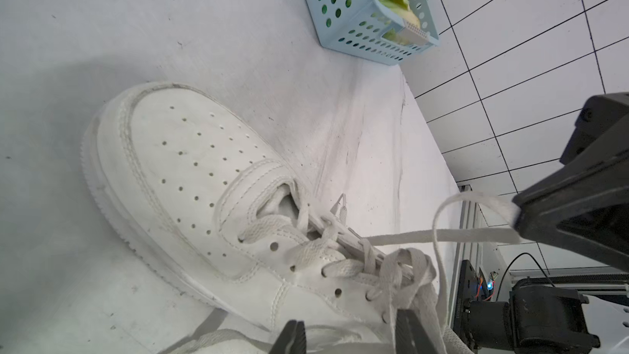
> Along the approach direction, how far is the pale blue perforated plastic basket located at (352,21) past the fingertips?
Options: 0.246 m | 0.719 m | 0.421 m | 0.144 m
0.246 m
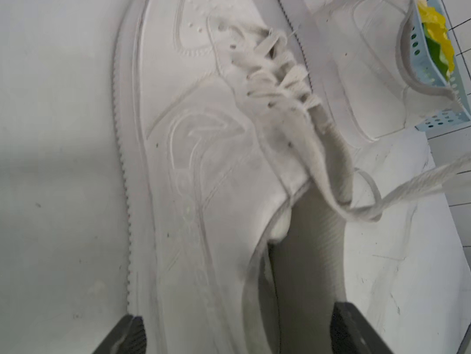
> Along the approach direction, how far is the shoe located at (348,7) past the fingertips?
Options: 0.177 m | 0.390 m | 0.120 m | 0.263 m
0.263 m
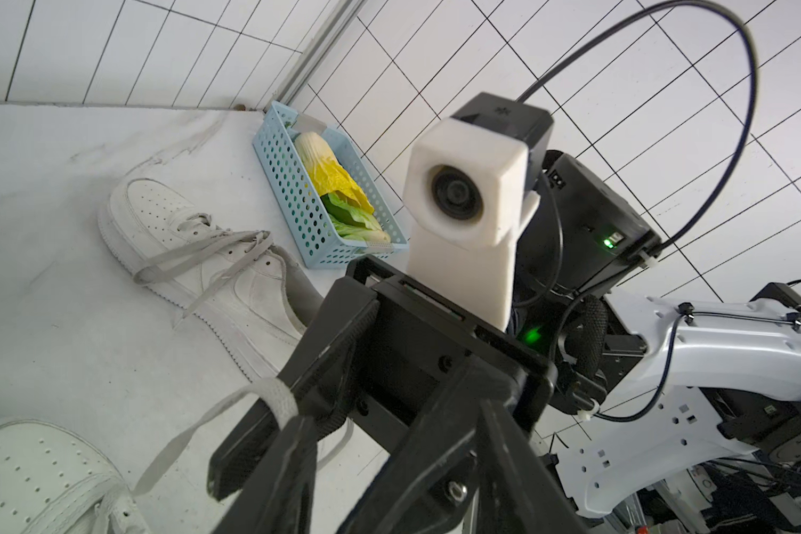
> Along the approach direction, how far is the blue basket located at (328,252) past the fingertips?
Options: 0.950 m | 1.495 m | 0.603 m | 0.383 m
0.383 m
